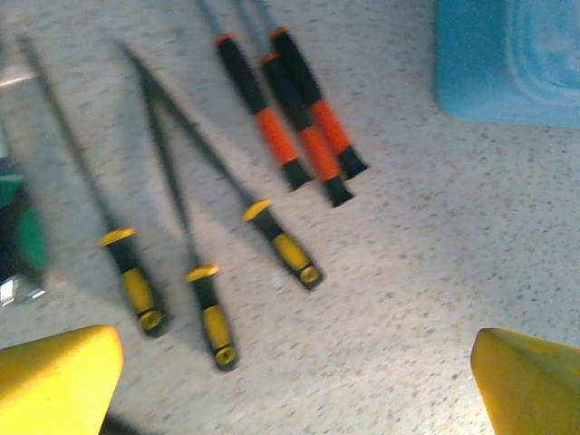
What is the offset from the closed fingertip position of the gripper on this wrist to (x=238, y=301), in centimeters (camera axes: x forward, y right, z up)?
(11.3, -3.1, -1.5)

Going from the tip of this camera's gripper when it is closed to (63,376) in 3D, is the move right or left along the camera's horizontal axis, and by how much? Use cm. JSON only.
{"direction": "left", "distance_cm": 4.8}

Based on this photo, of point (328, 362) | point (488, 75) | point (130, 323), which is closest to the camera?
point (488, 75)

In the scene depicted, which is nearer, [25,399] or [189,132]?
[25,399]

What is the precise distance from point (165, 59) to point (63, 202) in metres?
0.096

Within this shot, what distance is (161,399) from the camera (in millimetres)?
199

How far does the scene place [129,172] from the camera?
194mm

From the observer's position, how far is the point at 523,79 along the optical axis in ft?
0.521

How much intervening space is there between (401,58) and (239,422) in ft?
0.801

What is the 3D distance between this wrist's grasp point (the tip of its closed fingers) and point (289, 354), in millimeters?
129

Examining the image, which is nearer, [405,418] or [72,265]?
[72,265]

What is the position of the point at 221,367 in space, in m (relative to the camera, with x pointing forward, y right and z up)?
(0.193, -0.037, -0.082)

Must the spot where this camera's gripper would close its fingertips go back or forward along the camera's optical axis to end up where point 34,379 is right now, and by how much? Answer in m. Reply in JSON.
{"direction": "back", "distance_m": 0.028}

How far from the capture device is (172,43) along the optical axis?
19.6 cm

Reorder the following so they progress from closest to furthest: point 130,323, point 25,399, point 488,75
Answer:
point 25,399 < point 488,75 < point 130,323

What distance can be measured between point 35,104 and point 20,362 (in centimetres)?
16.4

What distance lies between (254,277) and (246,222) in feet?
0.108

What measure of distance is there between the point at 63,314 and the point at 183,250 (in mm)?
72

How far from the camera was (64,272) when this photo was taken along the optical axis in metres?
0.189

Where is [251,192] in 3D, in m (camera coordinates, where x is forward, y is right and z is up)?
(0.205, -0.022, 0.014)

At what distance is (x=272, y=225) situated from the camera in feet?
0.649

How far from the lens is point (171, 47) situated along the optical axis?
0.643 feet

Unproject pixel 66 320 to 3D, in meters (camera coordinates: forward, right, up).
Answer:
(0.189, -0.121, -0.056)

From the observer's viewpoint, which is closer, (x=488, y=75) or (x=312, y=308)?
(x=488, y=75)

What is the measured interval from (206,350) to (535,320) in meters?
0.224

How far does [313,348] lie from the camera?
215 millimetres

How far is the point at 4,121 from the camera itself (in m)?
0.182
